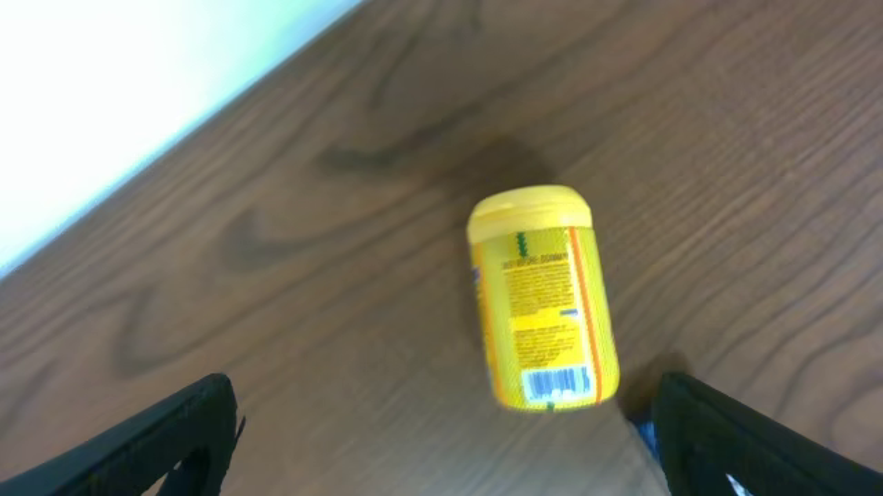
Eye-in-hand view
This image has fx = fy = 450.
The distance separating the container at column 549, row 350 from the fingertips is 9.7 centimetres.
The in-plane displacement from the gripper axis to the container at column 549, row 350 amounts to 4.5 centimetres to the right and 4.2 centimetres down.
